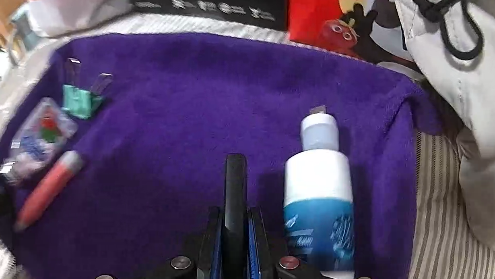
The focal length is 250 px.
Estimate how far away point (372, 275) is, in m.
0.108
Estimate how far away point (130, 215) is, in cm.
14.9
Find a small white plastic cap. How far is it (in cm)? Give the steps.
Location: (320, 134)
Opposite edges: (300, 131), (338, 131)
Size in pixels = 338 - 300 = 38 px
Actual size: about 2.3 cm
Depth = focal length * actual size / size in pixels = 250 * 2.3 / 38 = 15.1 cm
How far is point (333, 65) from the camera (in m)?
0.155
